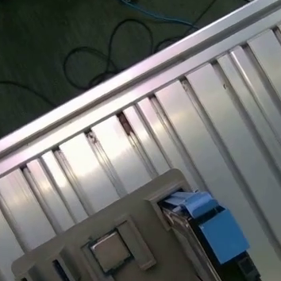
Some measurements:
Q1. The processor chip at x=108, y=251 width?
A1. 1.3 inches

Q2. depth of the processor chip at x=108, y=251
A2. 12.7 inches

